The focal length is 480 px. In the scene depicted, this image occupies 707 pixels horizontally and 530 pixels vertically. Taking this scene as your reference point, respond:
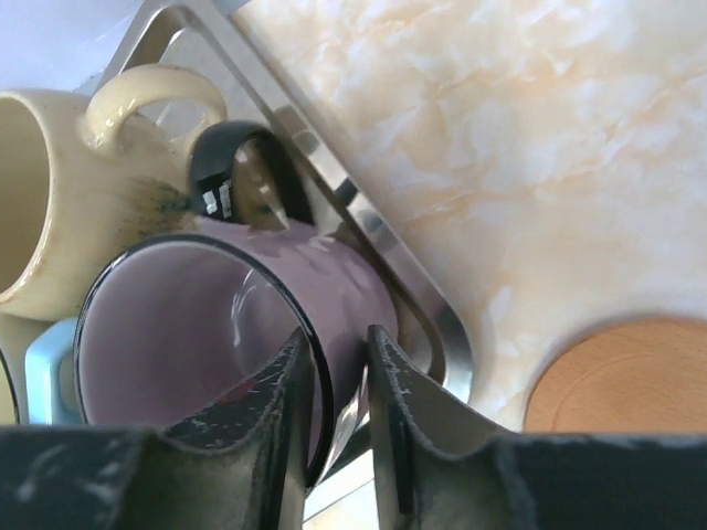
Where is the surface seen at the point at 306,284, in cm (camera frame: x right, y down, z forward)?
(-1.3, 0.5, 13.1)

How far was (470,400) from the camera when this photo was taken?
187 millimetres

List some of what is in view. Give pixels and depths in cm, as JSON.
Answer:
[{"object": "mauve cup", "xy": [218, 299], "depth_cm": 17.9}, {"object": "tan cup", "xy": [18, 199], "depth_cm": 20.6}]

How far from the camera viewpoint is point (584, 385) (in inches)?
6.39

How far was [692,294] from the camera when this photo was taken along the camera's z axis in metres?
0.149

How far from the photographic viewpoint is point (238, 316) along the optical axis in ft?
0.623

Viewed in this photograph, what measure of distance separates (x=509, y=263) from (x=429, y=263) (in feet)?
0.104

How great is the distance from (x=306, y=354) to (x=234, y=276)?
0.075 meters

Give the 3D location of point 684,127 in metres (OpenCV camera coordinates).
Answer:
(0.103, -0.043, 0.147)

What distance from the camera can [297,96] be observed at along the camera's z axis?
21.8 centimetres

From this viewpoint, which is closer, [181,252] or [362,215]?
[181,252]

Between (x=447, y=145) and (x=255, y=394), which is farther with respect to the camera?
(x=447, y=145)

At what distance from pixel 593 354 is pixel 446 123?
0.099 m

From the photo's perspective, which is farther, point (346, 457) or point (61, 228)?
point (346, 457)

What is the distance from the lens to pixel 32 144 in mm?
198

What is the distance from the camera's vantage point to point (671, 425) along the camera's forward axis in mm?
151

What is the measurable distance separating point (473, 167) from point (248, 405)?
0.131 m

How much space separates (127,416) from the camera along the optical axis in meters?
0.153
